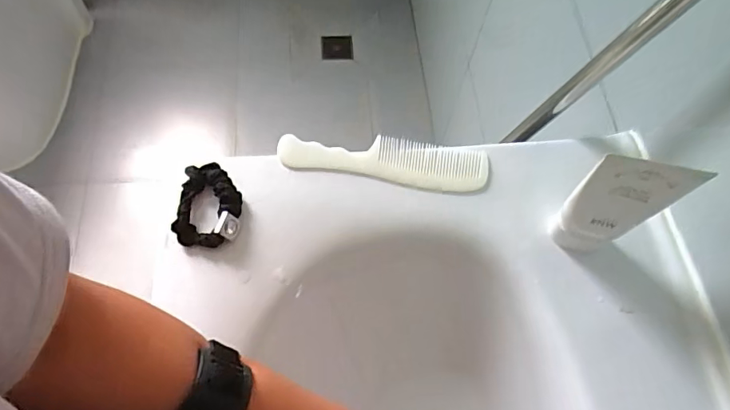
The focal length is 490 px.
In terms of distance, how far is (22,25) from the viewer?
1.517 meters

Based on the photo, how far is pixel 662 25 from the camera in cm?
39.9

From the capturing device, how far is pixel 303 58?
5.751 feet

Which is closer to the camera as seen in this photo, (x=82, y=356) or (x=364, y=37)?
(x=82, y=356)

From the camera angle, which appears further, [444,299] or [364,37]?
[364,37]

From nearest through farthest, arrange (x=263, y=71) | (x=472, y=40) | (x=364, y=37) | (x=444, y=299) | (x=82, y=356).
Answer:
(x=82, y=356) → (x=444, y=299) → (x=472, y=40) → (x=364, y=37) → (x=263, y=71)

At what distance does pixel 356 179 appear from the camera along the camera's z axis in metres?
0.497

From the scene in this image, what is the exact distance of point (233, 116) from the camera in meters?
1.961

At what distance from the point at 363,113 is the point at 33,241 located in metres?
1.589

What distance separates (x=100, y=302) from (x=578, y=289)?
41.1 cm

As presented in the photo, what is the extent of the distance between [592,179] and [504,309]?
0.615 ft

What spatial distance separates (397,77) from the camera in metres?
1.648

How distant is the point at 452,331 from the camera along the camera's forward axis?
537 millimetres

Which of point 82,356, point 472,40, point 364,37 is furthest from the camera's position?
point 364,37

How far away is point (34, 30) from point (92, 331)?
166.5 centimetres

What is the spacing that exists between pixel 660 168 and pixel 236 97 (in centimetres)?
177.7

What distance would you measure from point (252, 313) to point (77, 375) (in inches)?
8.22

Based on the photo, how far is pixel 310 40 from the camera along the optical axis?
5.601 feet

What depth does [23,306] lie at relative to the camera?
0.701 feet

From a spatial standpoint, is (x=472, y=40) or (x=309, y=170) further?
(x=472, y=40)

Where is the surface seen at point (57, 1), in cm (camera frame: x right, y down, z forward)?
(-94.9, -62.8, 151.5)

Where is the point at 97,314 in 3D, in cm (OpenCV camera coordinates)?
(-14.8, 6.1, 27.1)

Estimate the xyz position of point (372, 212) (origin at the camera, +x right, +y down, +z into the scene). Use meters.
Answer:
(0.008, 0.008, 0.495)
